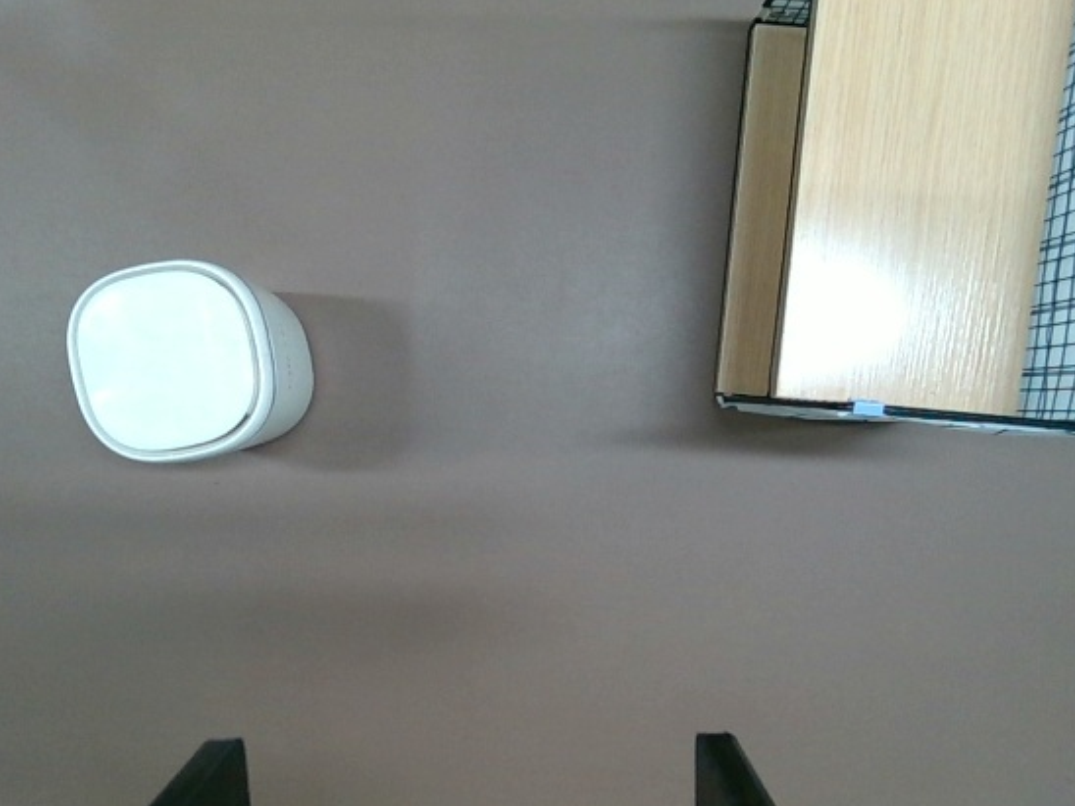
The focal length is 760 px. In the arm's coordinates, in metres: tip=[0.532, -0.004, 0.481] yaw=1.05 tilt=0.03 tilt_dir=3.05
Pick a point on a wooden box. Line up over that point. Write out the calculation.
Wooden box: at (911, 202)
Spot straight below the gripper: (526, 473)
Offset right in the image ≈ 0.243 m
Offset up in the image ≈ 0.181 m
Image right, in the arm's axes = (cos(yaw), sin(yaw)) = (cos(1.05), sin(1.05)) = (0.498, 0.867)
Image up, in the arm's axes = (-sin(yaw), cos(yaw)) = (-0.867, 0.498)
Move = offset right * image right + offset up * image up = 0.243 * (0.498, 0.867) + 0.181 * (-0.867, 0.498) = (-0.036, 0.301) m
Goal = tip + move = (0.532, -0.004) + (-0.036, 0.301) = (0.496, 0.297) m
Distance to move = sqrt((-0.036)^2 + 0.301^2) = 0.303 m
Lined up before the move (within 0.02 m)? 0.303 >= 0.02, so no
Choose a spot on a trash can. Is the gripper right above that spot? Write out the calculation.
Trash can: at (185, 363)
Spot straight below the gripper: (526, 473)
Offset right in the image ≈ -0.226 m
Offset up in the image ≈ 0.092 m
Image right, in the arm's axes = (cos(yaw), sin(yaw)) = (cos(1.05), sin(1.05)) = (0.498, 0.867)
Image up, in the arm's axes = (-sin(yaw), cos(yaw)) = (-0.867, 0.498)
Move = offset right * image right + offset up * image up = -0.226 * (0.498, 0.867) + 0.092 * (-0.867, 0.498) = (-0.192, -0.150) m
Goal = tip + move = (0.532, -0.004) + (-0.192, -0.150) = (0.340, -0.154) m
Distance to move = sqrt((-0.192)^2 + (-0.150)^2) = 0.244 m
Lined up (within 0.02 m)? 0.244 >= 0.02, so no
